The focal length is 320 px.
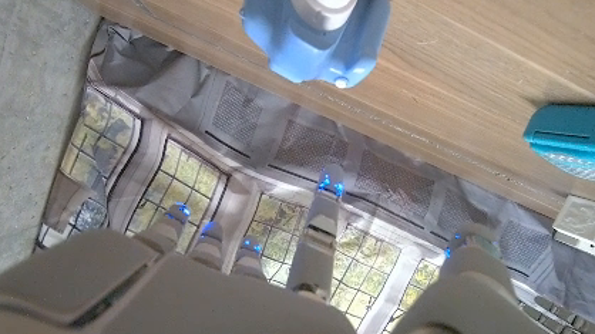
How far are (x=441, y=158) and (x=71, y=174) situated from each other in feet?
2.85

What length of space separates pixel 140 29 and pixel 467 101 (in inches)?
26.56

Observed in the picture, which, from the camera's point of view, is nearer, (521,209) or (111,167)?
(111,167)

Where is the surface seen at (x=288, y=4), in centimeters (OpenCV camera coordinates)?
(-0.5, -7.6, 17.2)

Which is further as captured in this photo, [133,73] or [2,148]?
[133,73]

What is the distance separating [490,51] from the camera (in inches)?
8.35

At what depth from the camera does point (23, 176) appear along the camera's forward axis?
674mm

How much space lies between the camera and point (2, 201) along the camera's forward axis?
2.069 feet

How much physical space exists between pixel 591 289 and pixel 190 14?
120.7 cm

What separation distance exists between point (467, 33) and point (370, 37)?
0.06m

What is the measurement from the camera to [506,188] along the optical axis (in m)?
0.71

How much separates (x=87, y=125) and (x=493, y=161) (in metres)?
0.86

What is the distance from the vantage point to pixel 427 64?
266 millimetres

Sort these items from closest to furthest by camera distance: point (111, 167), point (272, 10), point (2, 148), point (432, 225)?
point (272, 10) → point (2, 148) → point (111, 167) → point (432, 225)

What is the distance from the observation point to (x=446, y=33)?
21.2 cm

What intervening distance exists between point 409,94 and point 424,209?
0.53m

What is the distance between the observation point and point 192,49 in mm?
669

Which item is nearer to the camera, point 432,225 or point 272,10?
point 272,10

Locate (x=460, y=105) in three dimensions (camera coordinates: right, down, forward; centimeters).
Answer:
(16.2, -5.4, 33.0)

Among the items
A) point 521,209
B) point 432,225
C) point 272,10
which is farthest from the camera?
point 521,209

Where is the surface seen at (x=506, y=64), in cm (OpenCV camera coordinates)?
(13.4, -6.0, 21.7)

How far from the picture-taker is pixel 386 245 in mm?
795

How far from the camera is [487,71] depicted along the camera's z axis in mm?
237
